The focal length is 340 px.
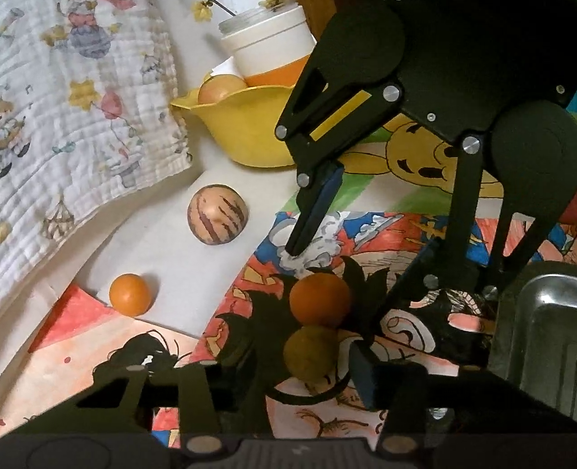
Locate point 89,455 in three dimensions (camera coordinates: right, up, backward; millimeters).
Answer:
(-38, -40, -44)

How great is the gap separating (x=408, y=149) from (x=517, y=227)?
158mm

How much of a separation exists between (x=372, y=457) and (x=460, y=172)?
109mm

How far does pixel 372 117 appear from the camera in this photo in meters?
0.135

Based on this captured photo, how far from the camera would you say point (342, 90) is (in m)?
0.141

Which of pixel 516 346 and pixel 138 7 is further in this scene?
pixel 138 7

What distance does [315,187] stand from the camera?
6.47 inches

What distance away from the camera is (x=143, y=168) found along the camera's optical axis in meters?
0.287

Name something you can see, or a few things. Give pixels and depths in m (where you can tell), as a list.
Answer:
- yellow bowl [244,121]: 0.279 m
- white-orange tub [271,52]: 0.270 m
- striped round fruit [218,215]: 0.256 m
- metal tray [576,360]: 0.114 m
- printed quilted cloth [29,90]
- smaller orange fruit [130,294]: 0.226 m

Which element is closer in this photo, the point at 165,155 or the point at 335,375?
the point at 335,375

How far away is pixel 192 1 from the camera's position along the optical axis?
1.091ft

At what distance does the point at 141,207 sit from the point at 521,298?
1.094ft

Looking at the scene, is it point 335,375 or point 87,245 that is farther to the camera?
point 87,245

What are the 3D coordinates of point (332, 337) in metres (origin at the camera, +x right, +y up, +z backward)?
(0.022, -0.051, -0.159)

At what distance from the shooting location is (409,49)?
0.116 metres

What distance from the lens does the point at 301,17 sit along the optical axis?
0.265 m

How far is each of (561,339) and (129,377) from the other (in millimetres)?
199

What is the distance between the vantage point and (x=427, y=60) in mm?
113
